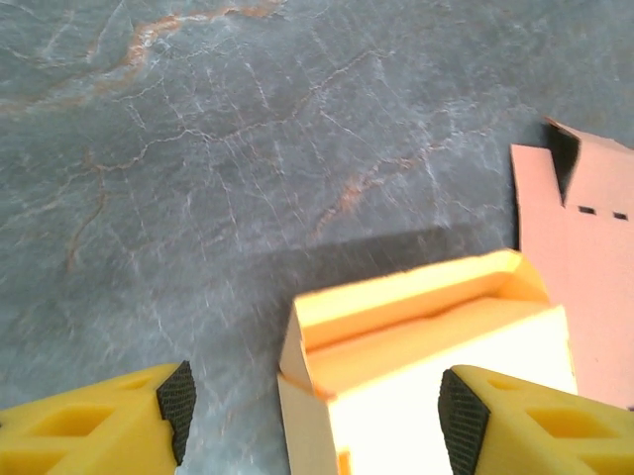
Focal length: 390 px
### closest to cam between the box at (426, 366) and the surface at (509, 169)?
The box at (426, 366).

### Estimate the distance between the camera and the surface at (194, 205).
Approx. 0.160m.

### Can you tell how far the surface at (58, 20) is from the camera?
Approx. 0.142m.

### Say which is nearer to the lens: the surface at (151, 237) or the surface at (374, 17).
The surface at (151, 237).

### What's the camera-distance offset of the surface at (608, 35) beyond the surface at (238, 228)?
Approx. 0.207m.

